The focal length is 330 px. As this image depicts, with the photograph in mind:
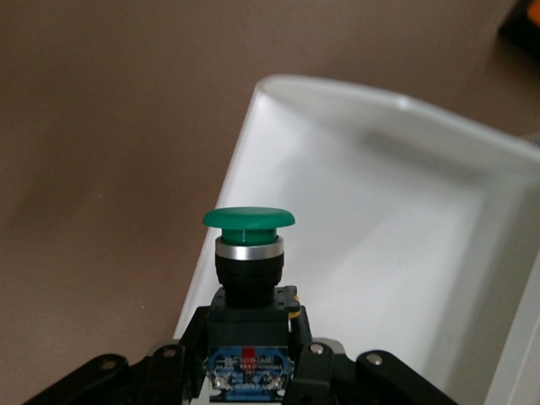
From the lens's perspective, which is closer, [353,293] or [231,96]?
[353,293]

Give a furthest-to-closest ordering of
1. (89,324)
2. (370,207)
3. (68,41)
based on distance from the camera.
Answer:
(89,324) > (68,41) > (370,207)

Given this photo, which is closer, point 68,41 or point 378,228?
point 378,228

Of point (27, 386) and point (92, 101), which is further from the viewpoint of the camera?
point (27, 386)

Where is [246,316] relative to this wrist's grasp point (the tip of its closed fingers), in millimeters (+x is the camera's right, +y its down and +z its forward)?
(1, -16, -37)

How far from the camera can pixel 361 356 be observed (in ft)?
0.36

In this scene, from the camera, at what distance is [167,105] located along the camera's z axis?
0.28 metres

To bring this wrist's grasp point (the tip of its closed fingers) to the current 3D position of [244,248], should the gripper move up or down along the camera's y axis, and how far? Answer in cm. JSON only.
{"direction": "up", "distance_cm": 4.3}

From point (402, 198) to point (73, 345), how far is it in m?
0.31

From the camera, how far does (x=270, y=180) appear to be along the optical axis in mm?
212

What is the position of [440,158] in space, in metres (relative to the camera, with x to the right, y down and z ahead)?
(0.114, -0.031, 0.221)

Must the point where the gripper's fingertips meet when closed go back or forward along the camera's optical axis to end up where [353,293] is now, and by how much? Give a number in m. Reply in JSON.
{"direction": "forward", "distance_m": 0.060}

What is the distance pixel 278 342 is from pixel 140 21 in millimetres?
281

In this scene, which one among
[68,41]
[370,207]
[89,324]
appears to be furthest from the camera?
[89,324]

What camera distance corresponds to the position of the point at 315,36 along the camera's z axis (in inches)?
11.40

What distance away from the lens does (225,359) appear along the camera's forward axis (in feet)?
0.42

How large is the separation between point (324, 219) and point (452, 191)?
3.63 inches

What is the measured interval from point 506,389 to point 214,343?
20.6 cm

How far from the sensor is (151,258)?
29.7cm

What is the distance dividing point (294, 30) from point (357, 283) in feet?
0.72

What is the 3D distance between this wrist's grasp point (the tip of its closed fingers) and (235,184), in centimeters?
8.6

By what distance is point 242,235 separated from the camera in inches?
4.96

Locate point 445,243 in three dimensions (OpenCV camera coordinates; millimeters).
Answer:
(121, 28, 227)

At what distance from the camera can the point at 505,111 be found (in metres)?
0.31

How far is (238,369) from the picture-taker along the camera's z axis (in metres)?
0.13

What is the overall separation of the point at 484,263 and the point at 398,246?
0.06m

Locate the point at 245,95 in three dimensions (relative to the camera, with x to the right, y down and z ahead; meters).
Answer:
(-0.024, -0.096, 0.289)
